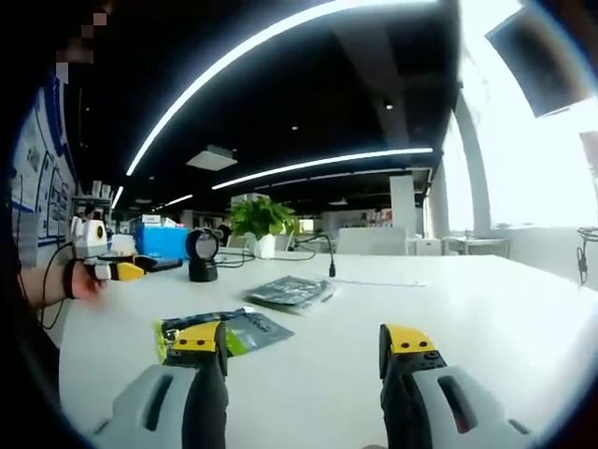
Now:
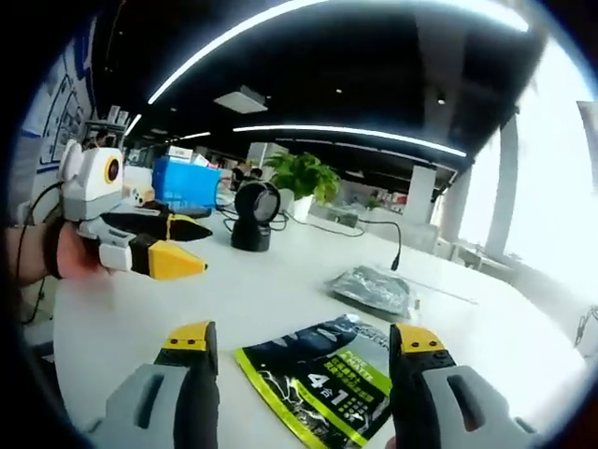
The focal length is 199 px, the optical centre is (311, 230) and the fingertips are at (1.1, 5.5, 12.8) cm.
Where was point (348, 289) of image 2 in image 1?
[257, 292]
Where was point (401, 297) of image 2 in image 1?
[310, 294]
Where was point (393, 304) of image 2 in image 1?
[295, 299]
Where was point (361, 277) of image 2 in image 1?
[278, 284]
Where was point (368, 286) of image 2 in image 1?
[281, 289]
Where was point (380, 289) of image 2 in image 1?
[291, 290]
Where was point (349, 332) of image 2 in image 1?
[232, 316]
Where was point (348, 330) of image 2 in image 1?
[233, 315]
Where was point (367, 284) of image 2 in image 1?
[281, 288]
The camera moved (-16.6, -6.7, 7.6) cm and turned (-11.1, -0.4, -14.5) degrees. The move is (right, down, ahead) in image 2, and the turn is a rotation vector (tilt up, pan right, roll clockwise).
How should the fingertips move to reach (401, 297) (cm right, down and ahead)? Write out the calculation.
Match in image 1: (310, 294)
Lens distortion: too large to triangulate
Depth: about 28.7 cm
Right of the camera: about 14.7 cm
Down from the camera: about 11.0 cm
Offset = (right, down, depth) - fingertips = (14.7, 11.0, 28.7) - (1.1, 5.5, 12.8) = (13.6, 5.5, 15.9) cm
If I closed now, would that point be between the fingertips? no
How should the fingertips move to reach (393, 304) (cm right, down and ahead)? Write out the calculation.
Match in image 1: (295, 299)
Lens distortion: too large to triangulate
Depth: about 26.0 cm
Right of the camera: about 12.2 cm
Down from the camera: about 10.9 cm
Offset = (right, down, depth) - fingertips = (12.2, 10.9, 26.0) - (1.1, 5.5, 12.8) = (11.1, 5.4, 13.2) cm
If I closed now, would that point be between the fingertips? no
